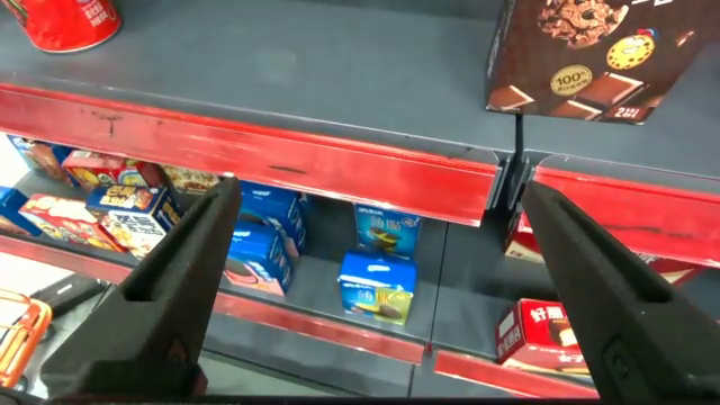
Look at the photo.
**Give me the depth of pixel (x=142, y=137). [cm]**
26.1 cm.

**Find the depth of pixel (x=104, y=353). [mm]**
64 mm.

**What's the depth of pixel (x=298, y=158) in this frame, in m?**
0.237 m.

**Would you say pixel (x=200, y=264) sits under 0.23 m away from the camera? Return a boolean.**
True

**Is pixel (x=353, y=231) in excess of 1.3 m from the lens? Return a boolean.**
False

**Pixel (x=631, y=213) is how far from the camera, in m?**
0.201 m.

